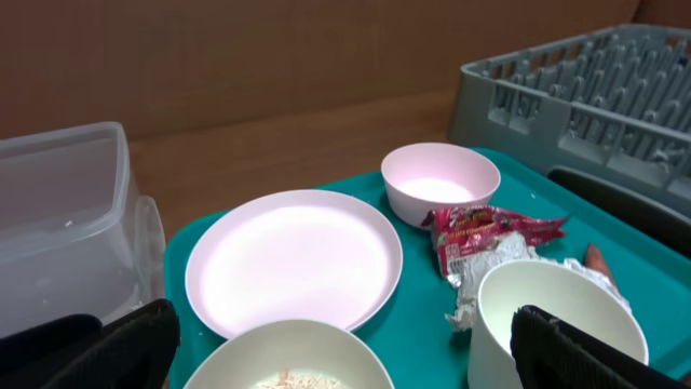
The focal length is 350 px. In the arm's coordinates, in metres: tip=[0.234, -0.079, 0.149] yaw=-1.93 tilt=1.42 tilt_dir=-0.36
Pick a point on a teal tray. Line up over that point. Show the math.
Teal tray: at (416, 345)
Spot straight below the gripper: below the picture
Gap right in the picture ≈ 0.053 m
Gap up in the picture ≈ 0.089 m
Picture right, in the arm's axes = (cos(yaw), sin(yaw)) = (cos(-1.93), sin(-1.93)) = (-0.352, -0.936)
Picture up, in the arm's axes = (-sin(yaw), cos(yaw)) = (0.936, -0.352)
Move = gap right × picture right + gap up × picture up = 0.053 × (-0.352, -0.936) + 0.089 × (0.936, -0.352) = (0.065, -0.081) m
New position = tip + move = (0.234, -0.079) + (0.065, -0.081) = (0.299, -0.160) m
Length of the move = √(0.065² + (-0.081)²) = 0.104 m
Lined up already (within 0.02 m)? 0.104 ≥ 0.02, so no
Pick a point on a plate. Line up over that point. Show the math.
Plate: at (296, 258)
Spot straight below the gripper: below the picture
Gap right in the picture ≈ -0.045 m
Gap up in the picture ≈ 0.175 m
Picture right, in the arm's axes = (cos(yaw), sin(yaw)) = (cos(-1.93), sin(-1.93)) = (-0.352, -0.936)
Picture up, in the arm's axes = (-sin(yaw), cos(yaw)) = (0.936, -0.352)
Move = gap right × picture right + gap up × picture up = -0.045 × (-0.352, -0.936) + 0.175 × (0.936, -0.352) = (0.180, -0.019) m
New position = tip + move = (0.234, -0.079) + (0.180, -0.019) = (0.414, -0.098) m
Length of the move = √(0.180² + (-0.019)²) = 0.181 m
Lined up already (within 0.02 m)? 0.181 ≥ 0.02, so no
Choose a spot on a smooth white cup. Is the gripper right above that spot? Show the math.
Smooth white cup: at (439, 176)
Spot straight below the gripper: below the picture
Gap right in the picture ≈ 0.111 m
Gap up in the picture ≈ 0.294 m
Picture right, in the arm's axes = (cos(yaw), sin(yaw)) = (cos(-1.93), sin(-1.93)) = (-0.352, -0.936)
Picture up, in the arm's axes = (-sin(yaw), cos(yaw)) = (0.936, -0.352)
Move = gap right × picture right + gap up × picture up = 0.111 × (-0.352, -0.936) + 0.294 × (0.936, -0.352) = (0.236, -0.207) m
New position = tip + move = (0.234, -0.079) + (0.236, -0.207) = (0.470, -0.286) m
Length of the move = √(0.236² + (-0.207)²) = 0.314 m
Lined up (within 0.02 m)? 0.314 ≥ 0.02, so no
